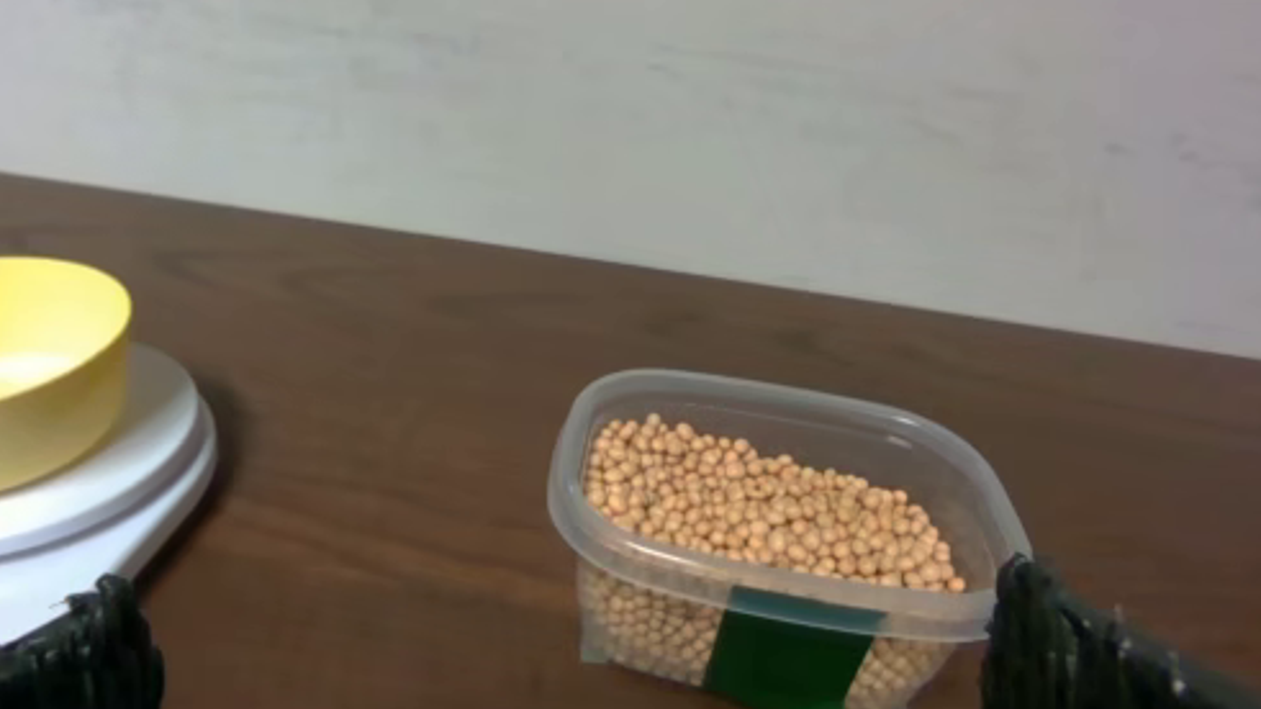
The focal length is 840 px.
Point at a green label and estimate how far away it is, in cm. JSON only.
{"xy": [782, 669], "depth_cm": 27.2}
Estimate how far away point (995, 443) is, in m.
0.447
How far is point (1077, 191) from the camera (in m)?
0.541
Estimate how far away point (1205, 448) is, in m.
0.458
